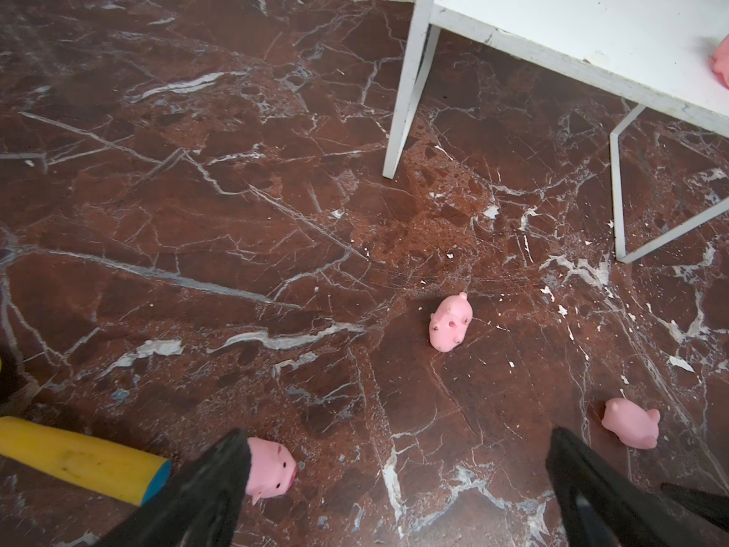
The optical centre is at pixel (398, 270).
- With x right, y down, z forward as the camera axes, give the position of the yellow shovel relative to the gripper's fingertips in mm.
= (-177, 65, 97)
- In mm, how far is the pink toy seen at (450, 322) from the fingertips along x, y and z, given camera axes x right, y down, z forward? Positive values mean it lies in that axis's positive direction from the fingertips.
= (45, -11, 166)
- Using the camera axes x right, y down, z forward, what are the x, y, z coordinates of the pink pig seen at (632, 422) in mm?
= (198, 119, 259)
